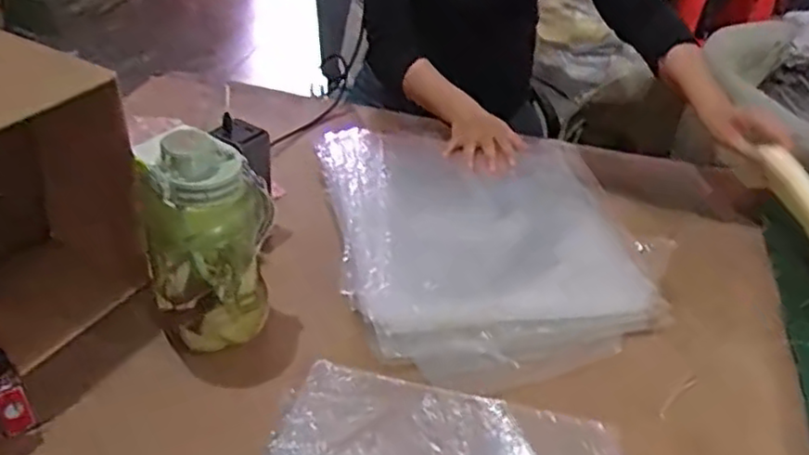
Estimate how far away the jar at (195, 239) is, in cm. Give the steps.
Opposite edges: (190, 126), (230, 345)
True size ≈ 21.3 cm
Size in the image = √((230 − 190)² + (345 − 126)²) = 223 px
Focal length ≈ 710 px
Distance = focal length × true size / size in the image = 710 × 21.3 / 223 = 67.8 cm
